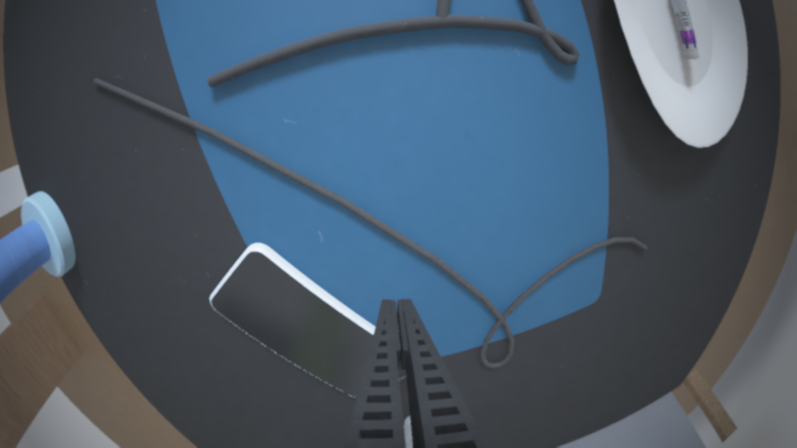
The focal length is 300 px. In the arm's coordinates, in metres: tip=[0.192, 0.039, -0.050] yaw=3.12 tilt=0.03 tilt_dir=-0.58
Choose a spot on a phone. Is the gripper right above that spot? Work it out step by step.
Phone: pixel (295, 318)
Going straight down, the gripper lands at: (392, 261)
Error right in the picture ≈ -0.066 m
Error up in the picture ≈ -0.043 m
Picture right, in the arm's axes = (cos(yaw), sin(yaw)) = (cos(3.12), sin(3.12)) = (-1.000, 0.022)
Picture up, in the arm's axes = (-sin(yaw), cos(yaw)) = (-0.022, -1.000)
Move = error right × picture right + error up × picture up = -0.066 × (-1.000, 0.022) + (-0.043) × (-0.022, -1.000) = (0.067, 0.042) m
Goal = tip + move = (0.192, 0.039) + (0.067, 0.042) = (0.259, 0.081) m
Length of the move = √(0.067² + 0.042²) = 0.079 m
Lined up (within 0.02 m)? 0.079 ≥ 0.02, so no
